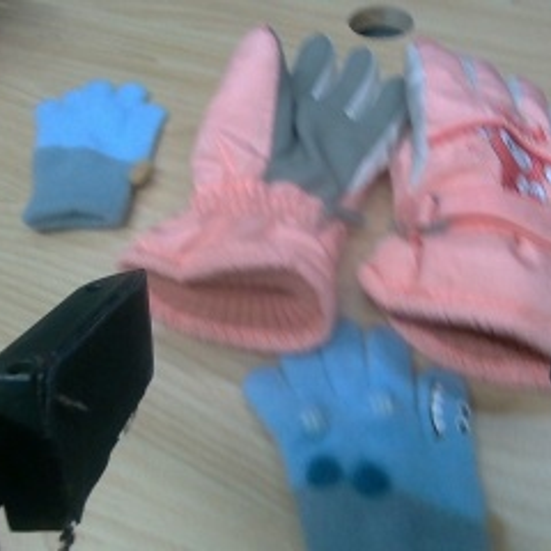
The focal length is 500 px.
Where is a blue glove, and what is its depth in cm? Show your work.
Pixel: (366, 421)
Endpoints: (284, 458), (467, 426)
Size in pixels = √((467 - 284)² + (458 - 426)²) = 186 px
Actual size ≈ 7.3 cm
Depth = focal length × actual size / size in pixels = 500 × 7.3 / 186 = 19.6 cm
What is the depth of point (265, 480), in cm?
19.7
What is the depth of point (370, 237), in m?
0.265
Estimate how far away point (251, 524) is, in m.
0.189
